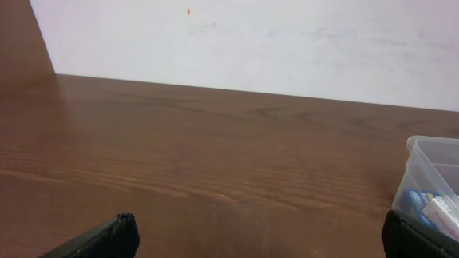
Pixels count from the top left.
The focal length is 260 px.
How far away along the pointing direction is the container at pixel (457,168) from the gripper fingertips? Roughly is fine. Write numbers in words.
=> one hundred ninety-six millimetres
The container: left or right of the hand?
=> right
